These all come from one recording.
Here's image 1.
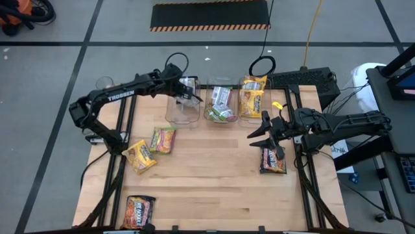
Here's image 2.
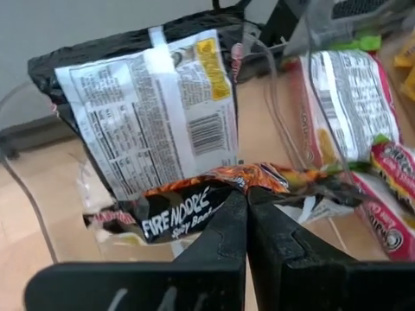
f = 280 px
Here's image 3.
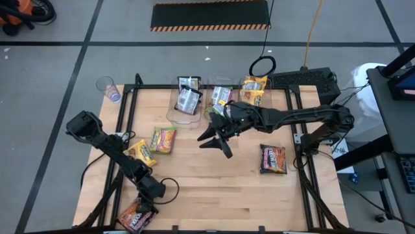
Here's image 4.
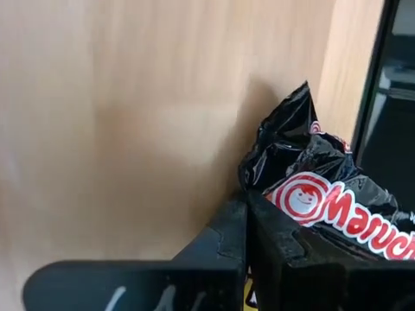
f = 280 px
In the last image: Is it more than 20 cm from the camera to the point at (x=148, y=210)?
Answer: No
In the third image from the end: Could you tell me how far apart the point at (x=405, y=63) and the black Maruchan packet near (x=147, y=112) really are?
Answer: About 32 cm
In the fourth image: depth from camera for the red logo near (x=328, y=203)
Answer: About 10 cm
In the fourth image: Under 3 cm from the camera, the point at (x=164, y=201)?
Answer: No
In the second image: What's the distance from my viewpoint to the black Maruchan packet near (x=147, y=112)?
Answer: About 17 cm
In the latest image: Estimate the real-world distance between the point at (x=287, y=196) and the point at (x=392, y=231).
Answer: About 5 cm
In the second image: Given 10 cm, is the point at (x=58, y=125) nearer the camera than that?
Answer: No
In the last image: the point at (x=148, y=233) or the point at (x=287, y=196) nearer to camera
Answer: The point at (x=148, y=233)
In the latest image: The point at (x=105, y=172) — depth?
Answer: About 6 cm
